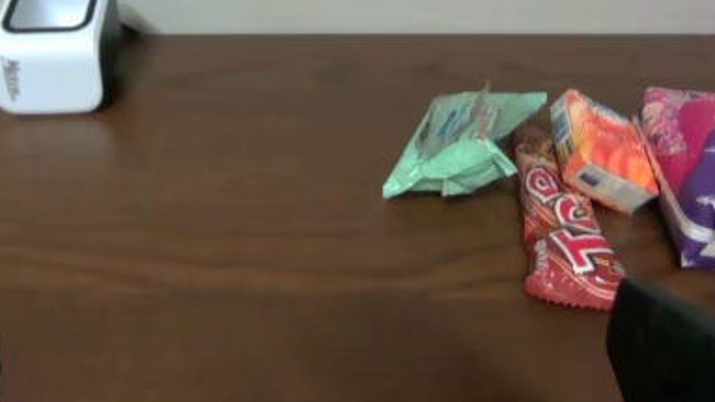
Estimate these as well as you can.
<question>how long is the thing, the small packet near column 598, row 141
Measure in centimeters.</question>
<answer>Approx. 8.1 cm.</answer>
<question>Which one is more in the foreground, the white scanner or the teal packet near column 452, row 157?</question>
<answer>The teal packet.</answer>
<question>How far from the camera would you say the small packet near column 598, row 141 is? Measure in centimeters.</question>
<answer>Approx. 36.7 cm.</answer>
